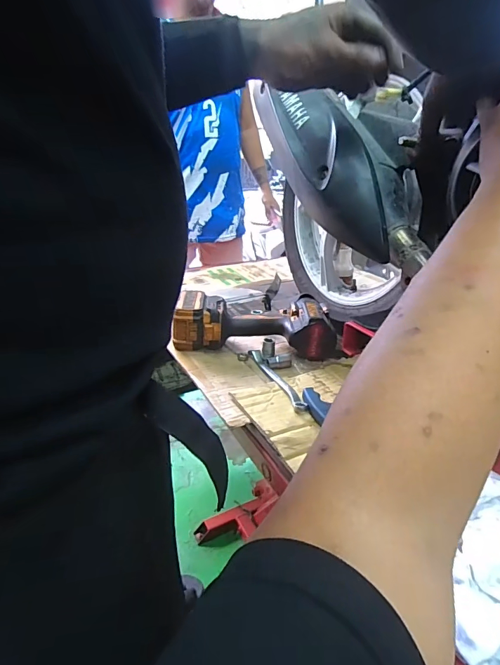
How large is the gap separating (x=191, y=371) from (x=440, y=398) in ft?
1.55

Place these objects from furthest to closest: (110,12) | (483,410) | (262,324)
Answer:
(262,324) → (110,12) → (483,410)

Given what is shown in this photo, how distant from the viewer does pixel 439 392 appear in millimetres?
184

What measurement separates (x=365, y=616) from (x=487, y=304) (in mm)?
158

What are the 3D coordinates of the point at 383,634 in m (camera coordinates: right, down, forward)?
(0.046, 0.104, 0.141)

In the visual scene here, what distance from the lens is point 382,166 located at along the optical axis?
1.575ft

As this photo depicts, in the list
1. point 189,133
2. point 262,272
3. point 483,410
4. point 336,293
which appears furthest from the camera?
point 189,133

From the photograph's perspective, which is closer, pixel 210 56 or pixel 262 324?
pixel 210 56

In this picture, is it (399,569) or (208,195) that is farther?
(208,195)

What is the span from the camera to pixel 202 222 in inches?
60.21

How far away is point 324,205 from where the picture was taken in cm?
47.5

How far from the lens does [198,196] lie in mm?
1480

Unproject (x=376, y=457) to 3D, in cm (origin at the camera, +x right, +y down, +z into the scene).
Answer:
(5.5, 5.4, 17.4)

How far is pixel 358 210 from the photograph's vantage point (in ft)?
1.46

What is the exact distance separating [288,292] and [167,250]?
29.89 inches

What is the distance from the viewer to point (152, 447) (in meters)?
0.28

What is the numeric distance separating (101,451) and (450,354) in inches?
7.69

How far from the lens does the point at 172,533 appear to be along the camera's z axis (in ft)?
1.20

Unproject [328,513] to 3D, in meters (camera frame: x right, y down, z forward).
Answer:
(0.032, 0.074, 0.165)

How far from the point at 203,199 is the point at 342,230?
1.13 meters

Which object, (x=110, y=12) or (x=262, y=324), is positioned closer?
(x=110, y=12)

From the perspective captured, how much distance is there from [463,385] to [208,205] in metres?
1.44

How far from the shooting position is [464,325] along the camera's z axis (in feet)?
0.68
